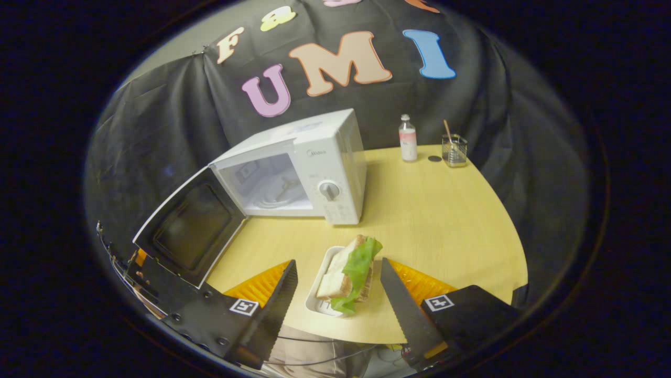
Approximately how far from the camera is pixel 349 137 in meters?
0.35

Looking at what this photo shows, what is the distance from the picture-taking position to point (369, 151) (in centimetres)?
72.9

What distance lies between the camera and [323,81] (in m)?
0.54

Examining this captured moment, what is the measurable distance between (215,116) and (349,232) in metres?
1.13

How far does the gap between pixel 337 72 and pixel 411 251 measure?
70.7cm

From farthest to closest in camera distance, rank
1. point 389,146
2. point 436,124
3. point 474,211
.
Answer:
point 389,146 > point 436,124 > point 474,211

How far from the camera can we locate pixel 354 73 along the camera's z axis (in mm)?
487

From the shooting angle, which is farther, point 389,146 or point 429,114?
point 389,146

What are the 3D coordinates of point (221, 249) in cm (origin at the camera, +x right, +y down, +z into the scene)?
(-35.4, 19.5, 39.8)

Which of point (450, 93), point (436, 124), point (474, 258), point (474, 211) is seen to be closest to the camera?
point (474, 258)

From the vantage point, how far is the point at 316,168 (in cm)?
31.0

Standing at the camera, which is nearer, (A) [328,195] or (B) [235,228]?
(A) [328,195]

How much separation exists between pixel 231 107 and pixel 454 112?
44.28 inches

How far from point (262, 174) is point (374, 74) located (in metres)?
0.62

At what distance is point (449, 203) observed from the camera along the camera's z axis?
1.193ft

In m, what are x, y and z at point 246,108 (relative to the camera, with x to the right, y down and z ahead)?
(-0.488, -0.507, 0.703)

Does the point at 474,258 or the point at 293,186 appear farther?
the point at 293,186

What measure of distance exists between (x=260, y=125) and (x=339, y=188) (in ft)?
2.37

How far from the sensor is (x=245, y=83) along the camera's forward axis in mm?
586

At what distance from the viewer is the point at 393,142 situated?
2.235 feet

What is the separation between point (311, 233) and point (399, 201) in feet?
0.81

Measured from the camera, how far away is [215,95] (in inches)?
25.98

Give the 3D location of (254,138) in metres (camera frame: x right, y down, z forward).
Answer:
(-0.268, -0.196, 0.472)
